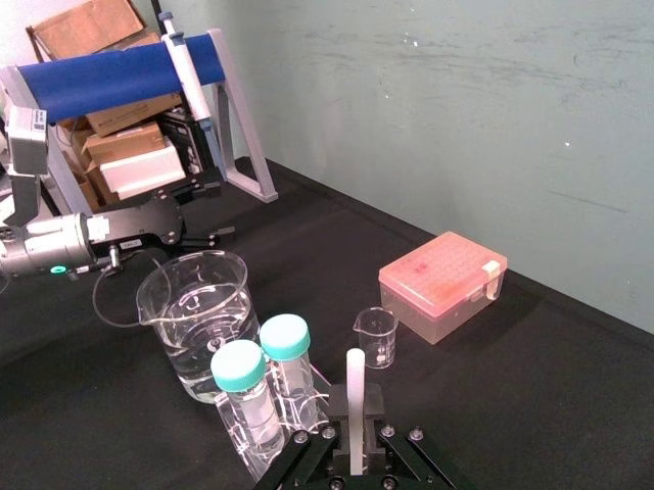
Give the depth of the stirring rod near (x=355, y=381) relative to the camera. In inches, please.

about 6.2in

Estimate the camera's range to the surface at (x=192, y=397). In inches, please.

about 15.1in

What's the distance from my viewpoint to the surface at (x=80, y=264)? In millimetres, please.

about 422mm

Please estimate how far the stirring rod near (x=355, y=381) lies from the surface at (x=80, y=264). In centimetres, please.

about 38.3cm

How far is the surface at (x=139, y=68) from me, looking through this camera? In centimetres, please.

about 56.0cm

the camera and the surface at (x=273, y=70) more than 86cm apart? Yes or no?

yes

